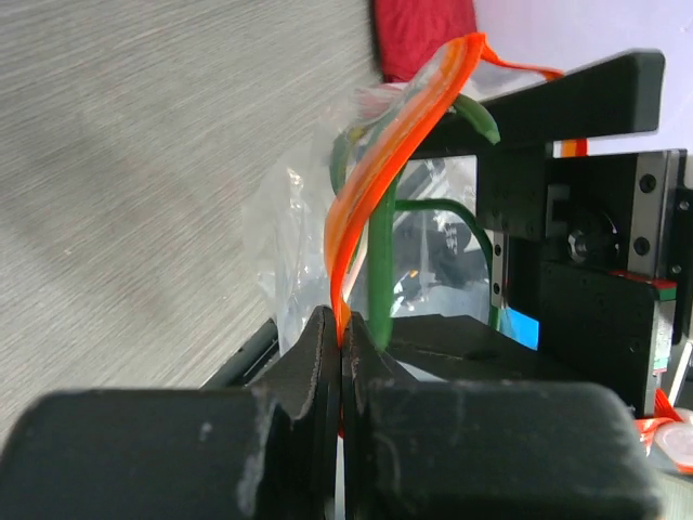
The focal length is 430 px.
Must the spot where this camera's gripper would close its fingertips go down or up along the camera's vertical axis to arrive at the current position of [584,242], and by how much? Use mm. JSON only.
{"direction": "up", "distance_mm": 26}

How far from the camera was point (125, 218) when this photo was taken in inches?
12.86

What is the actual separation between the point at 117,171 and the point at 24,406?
17.8cm

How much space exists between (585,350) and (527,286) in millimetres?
50

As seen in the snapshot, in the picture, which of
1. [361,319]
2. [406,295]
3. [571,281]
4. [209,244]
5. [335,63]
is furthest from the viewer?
[406,295]

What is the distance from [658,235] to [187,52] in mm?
354

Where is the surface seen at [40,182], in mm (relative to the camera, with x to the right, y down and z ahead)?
(-205, -53, 280)

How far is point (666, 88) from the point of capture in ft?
1.982

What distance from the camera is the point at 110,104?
0.307m

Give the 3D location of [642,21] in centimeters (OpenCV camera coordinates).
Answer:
(40.5, -33.1, 57.7)

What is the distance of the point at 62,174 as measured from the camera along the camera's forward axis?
289 millimetres

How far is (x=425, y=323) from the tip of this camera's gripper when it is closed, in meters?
0.065

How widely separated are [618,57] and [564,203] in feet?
0.203

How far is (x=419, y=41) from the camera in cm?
55.4

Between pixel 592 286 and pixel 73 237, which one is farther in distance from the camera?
pixel 73 237

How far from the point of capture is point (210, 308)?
400 millimetres

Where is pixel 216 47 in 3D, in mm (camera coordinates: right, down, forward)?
(-114, -186, 365)

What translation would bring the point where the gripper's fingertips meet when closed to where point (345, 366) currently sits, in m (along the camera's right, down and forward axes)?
(0.003, 0.004, -0.058)

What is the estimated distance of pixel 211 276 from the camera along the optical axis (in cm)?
39.6

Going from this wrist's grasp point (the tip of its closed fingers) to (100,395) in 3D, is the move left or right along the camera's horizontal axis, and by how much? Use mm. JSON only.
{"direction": "left", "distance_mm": 17}

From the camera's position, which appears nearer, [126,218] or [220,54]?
[126,218]

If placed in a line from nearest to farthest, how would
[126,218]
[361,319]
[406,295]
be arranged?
1. [361,319]
2. [126,218]
3. [406,295]

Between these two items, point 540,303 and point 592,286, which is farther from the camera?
point 540,303

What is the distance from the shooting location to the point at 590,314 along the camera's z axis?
15.1 centimetres

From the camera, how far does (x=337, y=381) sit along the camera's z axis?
87mm

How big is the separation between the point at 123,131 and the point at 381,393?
347 millimetres

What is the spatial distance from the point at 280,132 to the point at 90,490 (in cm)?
43.6
